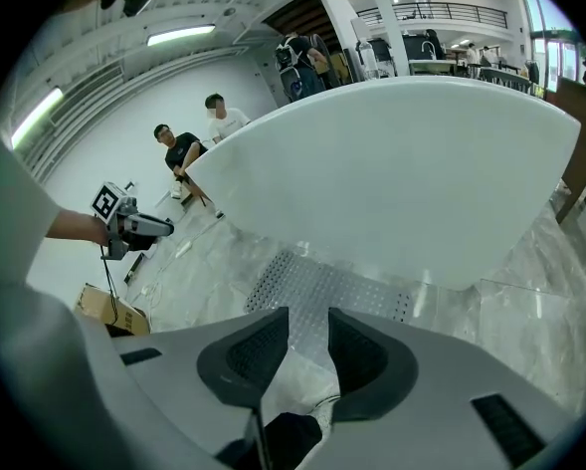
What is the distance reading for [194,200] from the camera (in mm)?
2543

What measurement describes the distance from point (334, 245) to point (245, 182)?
1.361 feet

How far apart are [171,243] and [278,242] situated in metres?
1.77

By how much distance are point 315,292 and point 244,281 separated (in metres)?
0.41

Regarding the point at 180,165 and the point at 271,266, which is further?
the point at 180,165

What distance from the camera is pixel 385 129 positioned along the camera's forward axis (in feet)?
0.58

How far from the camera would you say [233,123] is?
1478mm

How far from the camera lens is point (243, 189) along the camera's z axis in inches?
23.30

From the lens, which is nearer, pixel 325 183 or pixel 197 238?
pixel 325 183

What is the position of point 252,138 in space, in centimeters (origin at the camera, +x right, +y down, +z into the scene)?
(-10.5, -24.0, 33.6)

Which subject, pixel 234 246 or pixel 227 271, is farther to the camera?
pixel 234 246

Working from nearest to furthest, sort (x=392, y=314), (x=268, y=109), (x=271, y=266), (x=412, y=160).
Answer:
(x=412, y=160) → (x=392, y=314) → (x=271, y=266) → (x=268, y=109)

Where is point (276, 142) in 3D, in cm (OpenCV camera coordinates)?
(-4.1, -21.0, 31.2)

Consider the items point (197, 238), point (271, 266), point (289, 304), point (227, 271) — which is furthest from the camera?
point (197, 238)

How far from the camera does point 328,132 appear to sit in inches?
9.17

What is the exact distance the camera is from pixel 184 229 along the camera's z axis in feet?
5.95

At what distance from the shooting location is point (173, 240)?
177.0cm

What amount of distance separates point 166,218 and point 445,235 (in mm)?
3375

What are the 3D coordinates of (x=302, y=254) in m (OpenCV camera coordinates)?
(0.049, 0.096, 0.737)

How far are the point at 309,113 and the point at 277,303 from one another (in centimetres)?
66.0

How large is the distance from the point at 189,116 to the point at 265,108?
212.4cm

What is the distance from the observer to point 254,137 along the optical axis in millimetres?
330

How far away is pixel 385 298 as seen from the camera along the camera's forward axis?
0.45 m
